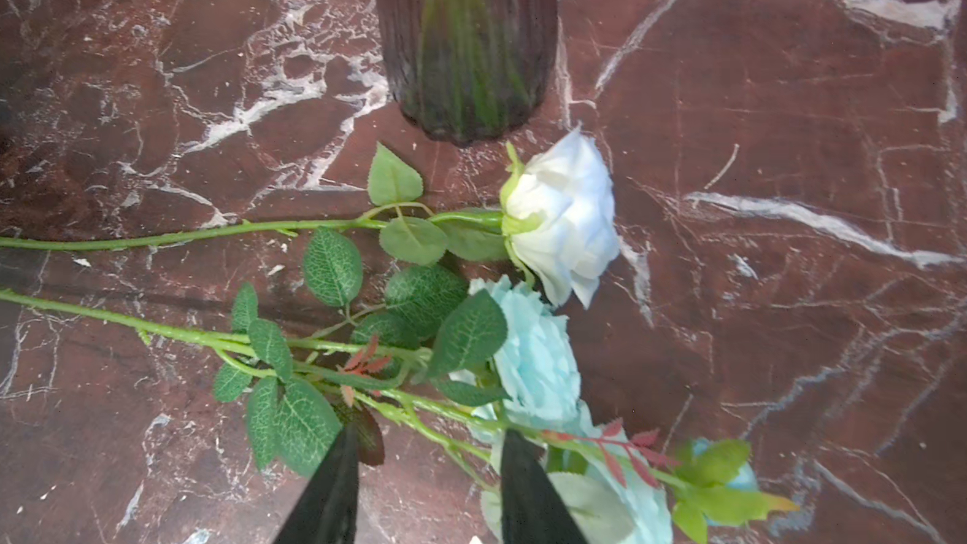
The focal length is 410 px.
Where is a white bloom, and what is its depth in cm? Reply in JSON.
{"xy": [556, 201], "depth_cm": 18.5}
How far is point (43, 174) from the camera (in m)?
0.316
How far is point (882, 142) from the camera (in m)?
0.236
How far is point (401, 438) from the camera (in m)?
0.226
